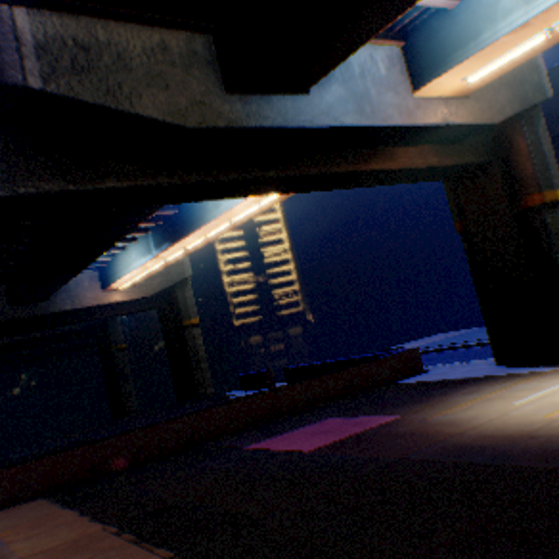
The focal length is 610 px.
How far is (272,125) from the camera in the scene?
12713 mm

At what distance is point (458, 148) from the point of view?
18114 mm

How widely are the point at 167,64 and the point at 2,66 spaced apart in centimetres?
302

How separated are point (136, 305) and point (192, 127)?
1137 inches

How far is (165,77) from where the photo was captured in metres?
11.5

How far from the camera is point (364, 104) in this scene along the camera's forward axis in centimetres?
1432

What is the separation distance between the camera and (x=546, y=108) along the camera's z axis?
95.4 ft

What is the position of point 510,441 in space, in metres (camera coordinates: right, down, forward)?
(3.88, 2.73, 10.54)

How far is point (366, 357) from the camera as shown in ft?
84.8

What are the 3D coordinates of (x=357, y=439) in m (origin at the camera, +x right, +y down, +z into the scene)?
(1.69, 3.54, 13.65)

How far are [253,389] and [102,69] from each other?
985 inches

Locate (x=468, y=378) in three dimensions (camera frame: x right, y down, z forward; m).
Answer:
(5.77, 3.04, 19.15)

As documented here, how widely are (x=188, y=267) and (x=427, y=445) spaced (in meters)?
30.1

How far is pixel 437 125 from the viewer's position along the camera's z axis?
15.6 metres

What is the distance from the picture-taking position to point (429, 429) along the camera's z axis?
12.9m

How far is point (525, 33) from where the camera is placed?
13294 millimetres
